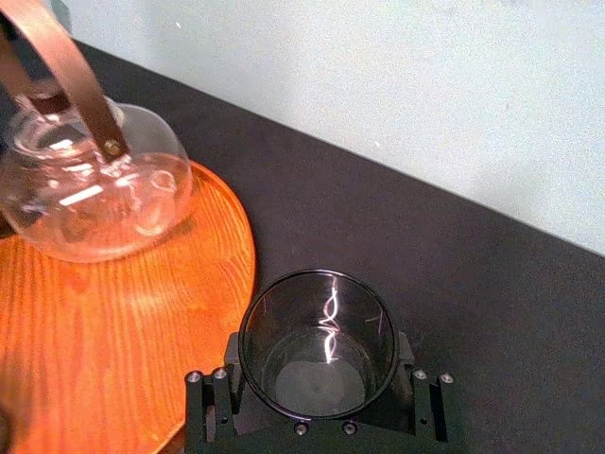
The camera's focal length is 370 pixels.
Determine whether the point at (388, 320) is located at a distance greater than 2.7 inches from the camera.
Yes
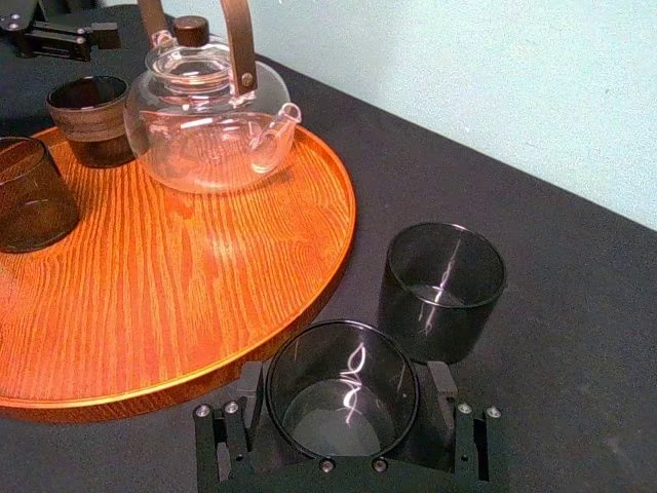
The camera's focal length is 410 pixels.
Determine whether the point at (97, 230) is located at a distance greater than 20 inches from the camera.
No
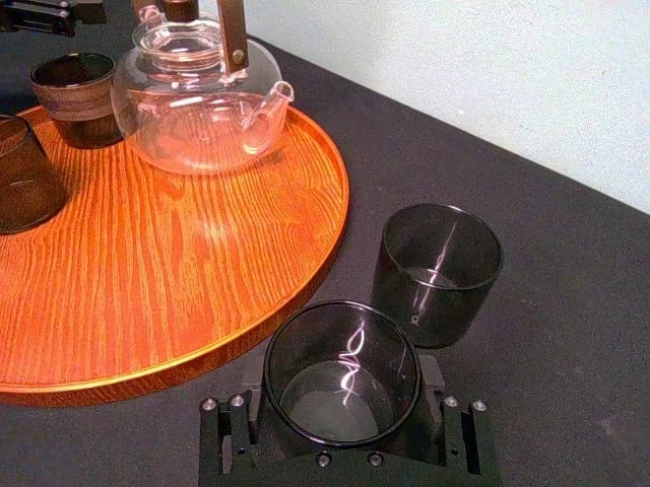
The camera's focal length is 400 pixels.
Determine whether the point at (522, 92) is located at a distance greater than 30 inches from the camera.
No
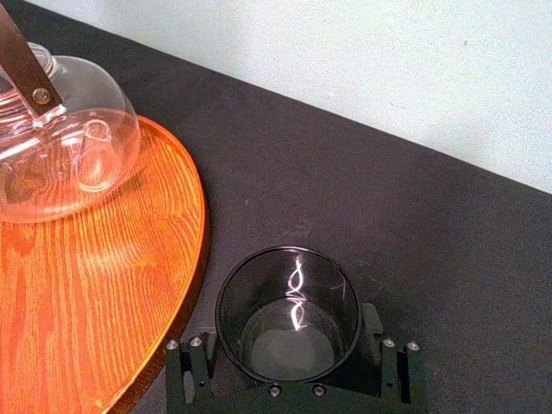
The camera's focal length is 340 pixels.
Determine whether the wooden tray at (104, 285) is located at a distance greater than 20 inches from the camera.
No
